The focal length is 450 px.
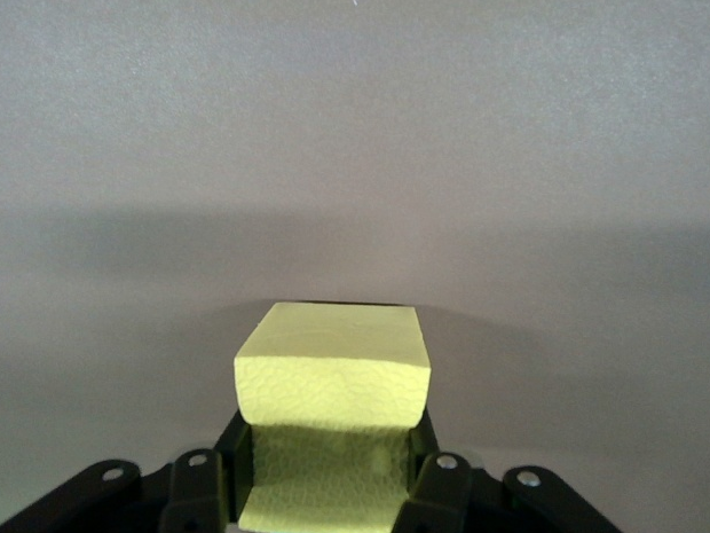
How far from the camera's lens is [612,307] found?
191mm

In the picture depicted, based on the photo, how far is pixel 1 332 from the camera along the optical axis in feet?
0.74

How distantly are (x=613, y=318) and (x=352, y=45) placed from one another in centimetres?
16.0

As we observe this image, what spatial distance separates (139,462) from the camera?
0.24m

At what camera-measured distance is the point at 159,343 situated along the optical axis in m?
0.22

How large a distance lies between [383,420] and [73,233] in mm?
171

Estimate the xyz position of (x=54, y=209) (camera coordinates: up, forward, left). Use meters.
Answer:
(0.026, 0.205, 0.139)

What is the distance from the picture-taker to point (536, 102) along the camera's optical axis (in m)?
0.17

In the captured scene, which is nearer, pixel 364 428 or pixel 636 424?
pixel 364 428

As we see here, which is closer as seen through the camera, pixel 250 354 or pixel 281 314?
pixel 250 354

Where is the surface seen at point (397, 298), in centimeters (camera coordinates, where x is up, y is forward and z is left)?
(-1.4, 19.9, -1.9)

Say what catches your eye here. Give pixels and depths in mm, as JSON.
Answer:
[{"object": "yellow cube", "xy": [333, 384], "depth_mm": 127}]

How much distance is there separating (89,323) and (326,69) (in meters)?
0.17

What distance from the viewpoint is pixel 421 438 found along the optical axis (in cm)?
13.1

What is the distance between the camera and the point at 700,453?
0.667 feet

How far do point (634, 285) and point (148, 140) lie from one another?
220 millimetres

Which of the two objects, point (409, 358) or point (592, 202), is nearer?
point (409, 358)

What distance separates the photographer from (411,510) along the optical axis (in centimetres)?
8.9
